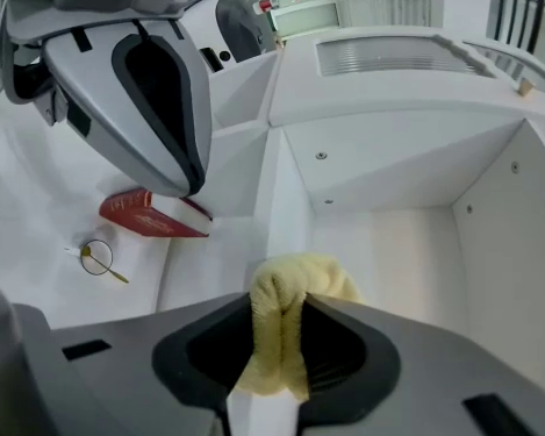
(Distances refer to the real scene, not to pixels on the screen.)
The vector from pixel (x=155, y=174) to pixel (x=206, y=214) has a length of thirty-six centimetres.
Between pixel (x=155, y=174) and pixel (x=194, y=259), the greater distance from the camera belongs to pixel (x=194, y=259).
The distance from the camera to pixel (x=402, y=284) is twenty-seven centimetres.
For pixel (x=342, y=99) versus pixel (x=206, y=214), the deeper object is pixel (x=206, y=214).
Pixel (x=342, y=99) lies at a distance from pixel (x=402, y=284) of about thirty-two centimetres.
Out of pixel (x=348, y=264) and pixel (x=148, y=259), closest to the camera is pixel (x=348, y=264).
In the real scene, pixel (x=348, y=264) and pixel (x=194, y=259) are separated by forty-two centimetres, point to point.
